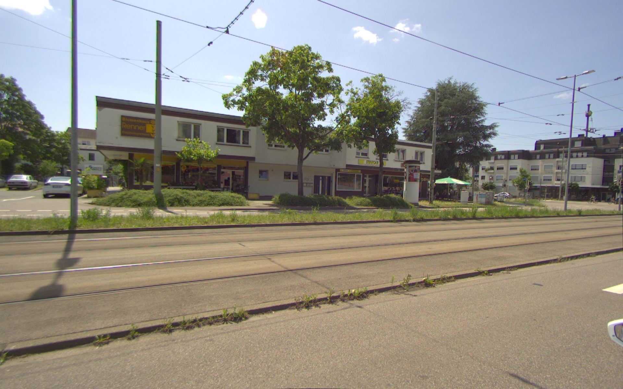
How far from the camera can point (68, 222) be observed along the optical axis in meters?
8.71

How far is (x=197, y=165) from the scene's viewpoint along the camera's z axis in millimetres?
28543

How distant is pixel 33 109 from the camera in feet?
141

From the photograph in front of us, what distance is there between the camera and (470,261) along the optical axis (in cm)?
685

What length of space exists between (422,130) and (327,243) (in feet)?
166

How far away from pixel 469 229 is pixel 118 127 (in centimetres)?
2428

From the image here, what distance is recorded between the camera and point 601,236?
11.8 m

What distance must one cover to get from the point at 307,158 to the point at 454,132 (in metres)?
28.0

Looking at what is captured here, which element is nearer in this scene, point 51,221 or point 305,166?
point 51,221

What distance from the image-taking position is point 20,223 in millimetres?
8302

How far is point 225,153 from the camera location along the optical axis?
27.8 metres

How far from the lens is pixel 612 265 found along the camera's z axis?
23.7ft

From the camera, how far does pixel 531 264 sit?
724 cm

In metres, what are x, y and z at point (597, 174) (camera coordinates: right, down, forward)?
(69.89, -5.22, 78.82)

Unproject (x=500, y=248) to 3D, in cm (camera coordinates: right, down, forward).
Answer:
(499, 132, 856)

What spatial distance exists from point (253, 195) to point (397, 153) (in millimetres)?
19735

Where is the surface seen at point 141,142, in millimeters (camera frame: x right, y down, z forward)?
(-13228, -3993, 24526)

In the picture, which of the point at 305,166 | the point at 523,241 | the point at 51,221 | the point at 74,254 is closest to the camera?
the point at 74,254

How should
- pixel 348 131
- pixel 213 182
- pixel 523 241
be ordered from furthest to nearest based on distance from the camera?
pixel 213 182 > pixel 348 131 > pixel 523 241

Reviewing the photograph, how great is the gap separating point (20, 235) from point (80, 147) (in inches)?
2852

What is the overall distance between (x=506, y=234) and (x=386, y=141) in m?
16.4

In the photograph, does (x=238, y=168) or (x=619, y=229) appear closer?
(x=619, y=229)

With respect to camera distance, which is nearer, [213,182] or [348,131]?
[348,131]
